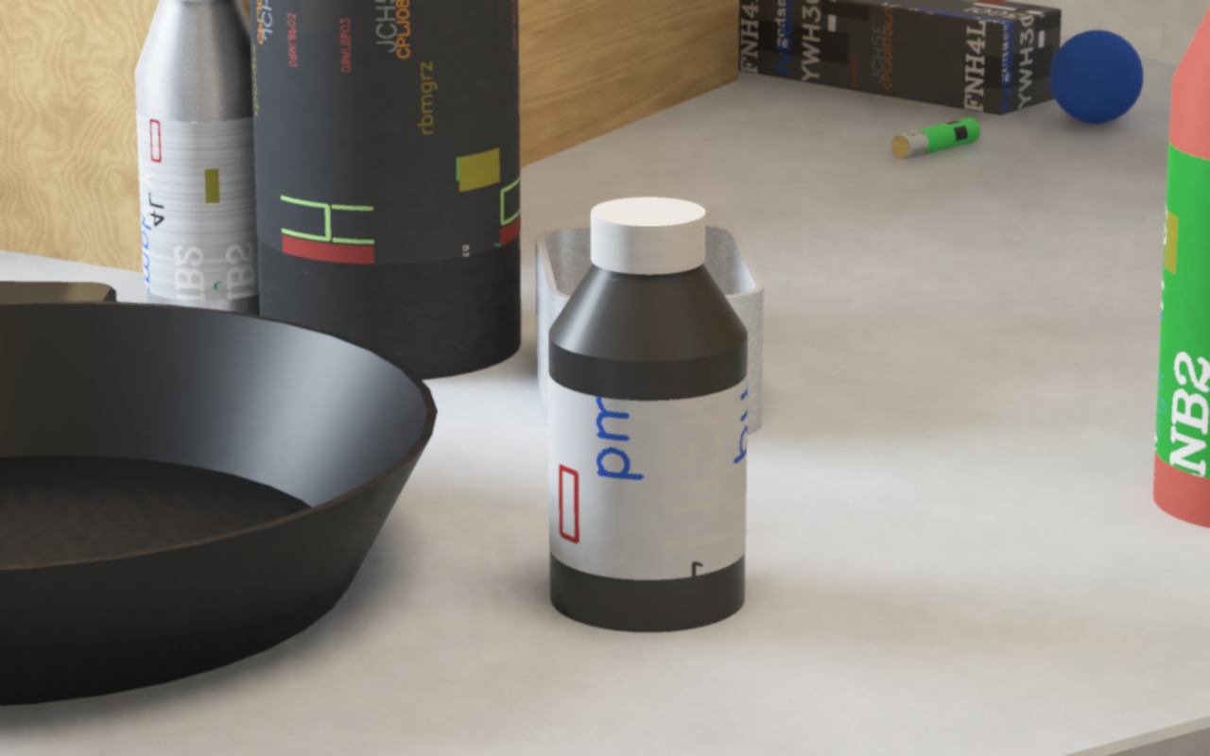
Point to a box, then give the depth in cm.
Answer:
(907, 48), 153.6 cm

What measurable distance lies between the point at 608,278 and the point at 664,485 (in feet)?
0.184

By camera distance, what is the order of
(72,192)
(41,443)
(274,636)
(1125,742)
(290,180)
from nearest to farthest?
(1125,742), (274,636), (41,443), (290,180), (72,192)

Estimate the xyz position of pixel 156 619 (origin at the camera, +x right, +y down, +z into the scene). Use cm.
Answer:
(-11.2, 6.0, 87.4)

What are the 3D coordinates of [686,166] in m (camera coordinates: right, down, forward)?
(0.033, -0.086, 1.425)

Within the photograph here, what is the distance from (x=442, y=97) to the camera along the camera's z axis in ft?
3.673

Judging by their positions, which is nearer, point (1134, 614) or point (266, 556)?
point (266, 556)

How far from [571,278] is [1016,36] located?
0.416m

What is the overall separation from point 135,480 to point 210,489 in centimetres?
2.5

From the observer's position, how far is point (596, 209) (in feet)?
3.029

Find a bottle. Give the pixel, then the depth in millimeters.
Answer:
[648, 429], 911 millimeters

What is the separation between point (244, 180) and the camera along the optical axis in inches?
46.20

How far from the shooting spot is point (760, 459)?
3.496ft

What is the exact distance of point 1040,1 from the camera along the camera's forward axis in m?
1.849

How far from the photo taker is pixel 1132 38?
1791 mm

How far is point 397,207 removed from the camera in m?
1.125

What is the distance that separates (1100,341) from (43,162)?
0.391m

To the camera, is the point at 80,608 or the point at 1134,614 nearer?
the point at 80,608

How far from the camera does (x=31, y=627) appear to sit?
86.1cm
